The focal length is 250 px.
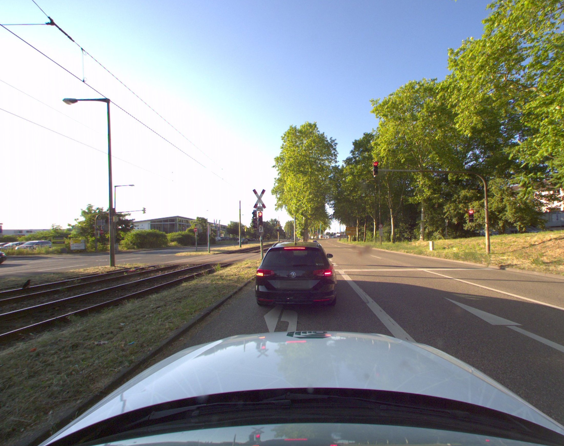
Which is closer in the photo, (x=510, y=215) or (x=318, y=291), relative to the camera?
(x=318, y=291)

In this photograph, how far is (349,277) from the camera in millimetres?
9289

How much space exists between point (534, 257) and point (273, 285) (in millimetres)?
13239

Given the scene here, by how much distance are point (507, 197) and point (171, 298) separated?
28761 mm

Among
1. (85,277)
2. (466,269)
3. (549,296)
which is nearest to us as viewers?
(549,296)

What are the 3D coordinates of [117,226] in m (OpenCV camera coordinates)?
(-26.55, 0.76, 43.32)

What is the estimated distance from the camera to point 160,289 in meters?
8.32

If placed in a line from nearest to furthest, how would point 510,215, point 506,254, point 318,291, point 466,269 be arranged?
1. point 318,291
2. point 466,269
3. point 506,254
4. point 510,215

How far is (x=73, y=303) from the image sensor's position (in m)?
7.10

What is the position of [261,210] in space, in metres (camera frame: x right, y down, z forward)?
(-1.17, -0.77, 15.88)

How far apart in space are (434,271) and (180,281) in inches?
415

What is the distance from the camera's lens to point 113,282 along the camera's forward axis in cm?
1091

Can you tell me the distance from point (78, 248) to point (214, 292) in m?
39.2

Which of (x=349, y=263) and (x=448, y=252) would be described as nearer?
(x=349, y=263)

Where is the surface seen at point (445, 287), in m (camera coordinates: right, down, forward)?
(4.92, 1.91, 6.90)

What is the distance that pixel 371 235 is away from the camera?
70864 millimetres

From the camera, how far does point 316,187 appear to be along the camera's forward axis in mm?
35107

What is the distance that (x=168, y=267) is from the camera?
15153 millimetres

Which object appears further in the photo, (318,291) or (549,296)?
(549,296)

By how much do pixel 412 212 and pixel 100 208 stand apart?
5611 cm

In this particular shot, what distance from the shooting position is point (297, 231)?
136ft

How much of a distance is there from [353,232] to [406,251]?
43.6 metres

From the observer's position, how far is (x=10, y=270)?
17.6 metres
